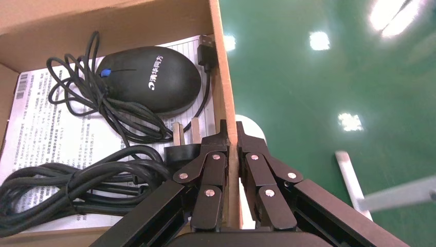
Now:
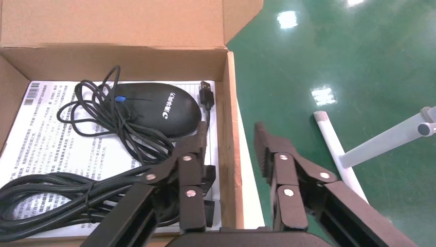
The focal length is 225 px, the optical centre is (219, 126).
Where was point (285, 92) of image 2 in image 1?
[310, 131]
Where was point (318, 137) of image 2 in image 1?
[338, 177]
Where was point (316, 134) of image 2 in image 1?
[337, 174]
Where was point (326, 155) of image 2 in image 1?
[345, 195]
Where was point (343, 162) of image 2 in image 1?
[361, 205]
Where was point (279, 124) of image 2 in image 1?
[302, 161]
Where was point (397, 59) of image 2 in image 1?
[427, 106]
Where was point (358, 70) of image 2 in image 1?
[384, 114]
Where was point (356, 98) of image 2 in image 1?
[380, 142]
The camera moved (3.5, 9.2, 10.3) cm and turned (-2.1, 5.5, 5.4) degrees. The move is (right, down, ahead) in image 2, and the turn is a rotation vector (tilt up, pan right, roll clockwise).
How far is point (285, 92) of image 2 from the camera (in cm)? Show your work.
In image 1: (310, 131)
Lens distortion: small
With the camera's turn undone = (310, 131) rotated by (2.1, -5.5, -5.4) degrees = (285, 115)
Disparity in y = 115 − 92 = 23 px
Pixels from centre = 115 − 126 = -11 px
Depth = (focal length × move down − pixels from centre × move ahead) ÷ disparity = (225 × 9.2 − (-11) × 10.3) ÷ 23 = (2070 − (-113.3)) ÷ 23 = 2183.3 ÷ 23 = 94.9 cm
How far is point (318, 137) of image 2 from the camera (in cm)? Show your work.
In image 1: (338, 177)
Lens distortion: small
With the camera's turn undone = (338, 177) rotated by (2.1, -5.5, -5.4) degrees = (315, 157)
Disparity in y = 157 − 137 = 20 px
Pixels from centre = 157 − 126 = 31 px
Depth = (focal length × move down − pixels from centre × move ahead) ÷ disparity = (225 × 9.2 − 31 × 10.3) ÷ 20 = (2070 − 319.3) ÷ 20 = 1750.7 ÷ 20 = 87.5 cm
